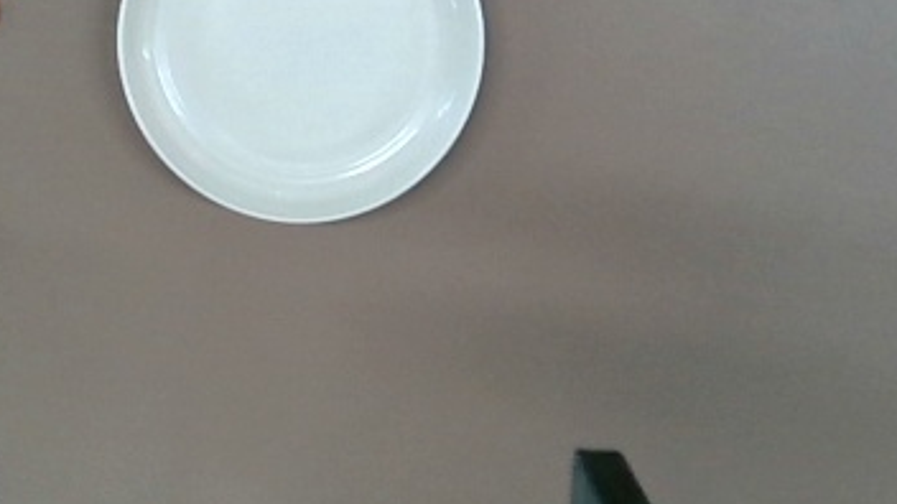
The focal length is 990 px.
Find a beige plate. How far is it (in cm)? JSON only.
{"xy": [299, 39], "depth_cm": 55.1}
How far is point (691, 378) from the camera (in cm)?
60.1
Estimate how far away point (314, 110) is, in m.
0.560
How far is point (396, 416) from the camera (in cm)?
60.4
